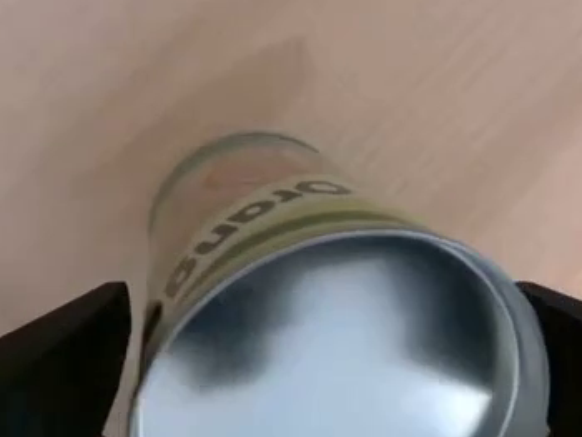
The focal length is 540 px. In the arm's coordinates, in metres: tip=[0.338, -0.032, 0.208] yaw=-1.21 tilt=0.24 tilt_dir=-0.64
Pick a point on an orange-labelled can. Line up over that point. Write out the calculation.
Orange-labelled can: at (331, 356)
Going straight down, the gripper lands at: (327, 301)
Gap right in the image: about -0.004 m
Gap up in the image: about -0.004 m
Image right, in the arm's axes = (cos(yaw), sin(yaw)) = (cos(-1.21), sin(-1.21)) = (0.353, -0.936)
Image up, in the arm's axes = (-sin(yaw), cos(yaw)) = (0.936, 0.353)
Move = gap right * image right + gap up * image up = -0.004 * (0.353, -0.936) + (-0.004) * (0.936, 0.353) = (-0.005, 0.002) m
New position = tip + move = (0.338, -0.032) + (-0.005, 0.002) = (0.333, -0.030) m
Length of the move = sqrt((-0.005)^2 + 0.002^2) = 0.005 m
Lined up before moving (within 0.02 m)? 0.005 < 0.02, so yes
